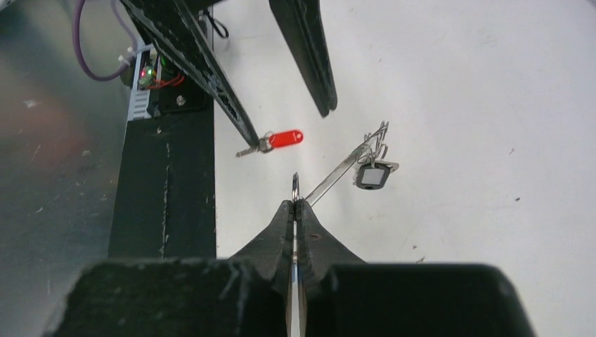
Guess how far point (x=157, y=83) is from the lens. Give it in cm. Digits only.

46.7

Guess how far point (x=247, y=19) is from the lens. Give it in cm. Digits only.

54.4

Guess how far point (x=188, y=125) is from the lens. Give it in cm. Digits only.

43.8

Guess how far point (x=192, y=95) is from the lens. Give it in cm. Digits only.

45.6

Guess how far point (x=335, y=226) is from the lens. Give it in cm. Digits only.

36.9

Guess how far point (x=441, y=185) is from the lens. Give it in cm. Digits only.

39.3

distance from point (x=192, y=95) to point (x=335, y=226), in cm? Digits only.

28.7

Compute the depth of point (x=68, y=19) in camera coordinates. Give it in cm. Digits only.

54.8

